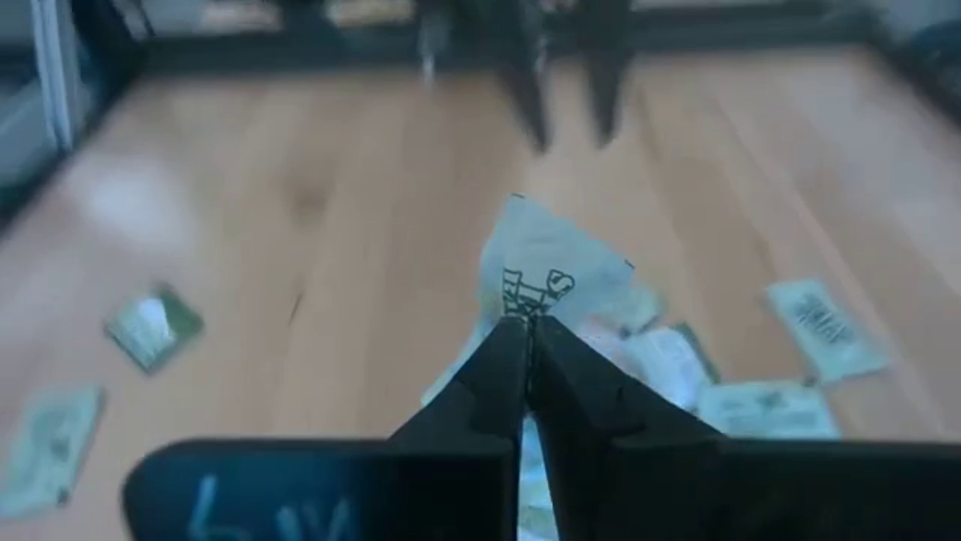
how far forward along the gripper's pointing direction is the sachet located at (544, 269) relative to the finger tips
0.6 centimeters.
